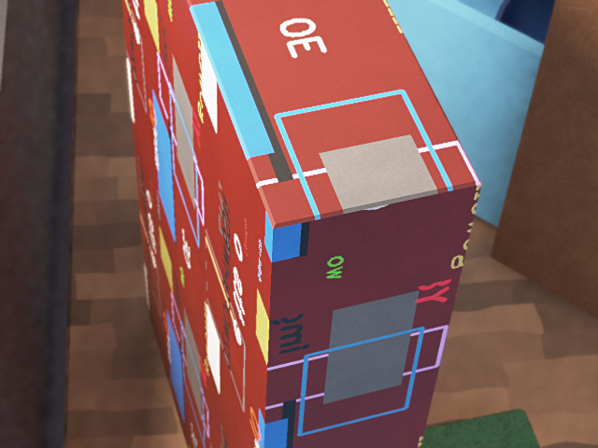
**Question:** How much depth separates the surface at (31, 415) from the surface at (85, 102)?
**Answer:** 17.0 cm.

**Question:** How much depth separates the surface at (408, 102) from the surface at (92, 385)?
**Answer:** 28.7 cm.

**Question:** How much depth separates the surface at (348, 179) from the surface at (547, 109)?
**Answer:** 26.7 cm.

